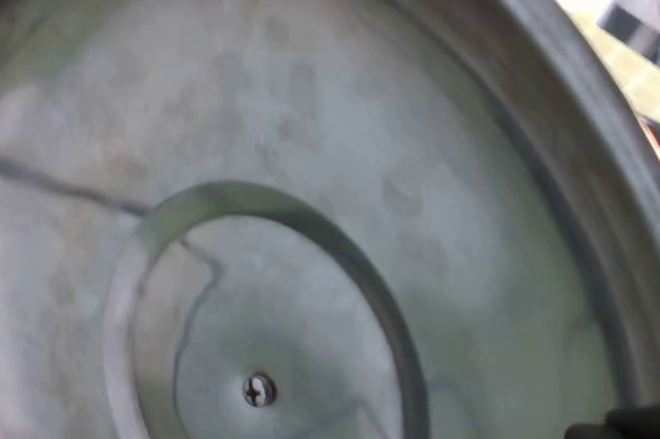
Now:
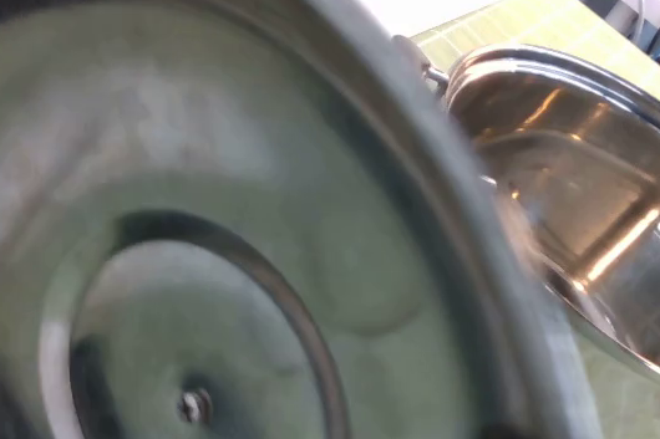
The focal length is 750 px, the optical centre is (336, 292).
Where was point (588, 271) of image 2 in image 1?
hidden
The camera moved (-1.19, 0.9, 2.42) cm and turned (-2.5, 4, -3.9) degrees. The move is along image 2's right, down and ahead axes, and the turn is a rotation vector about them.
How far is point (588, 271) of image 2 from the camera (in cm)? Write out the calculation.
In image 1: hidden, so can't triangulate
Depth ≈ 51.1 cm
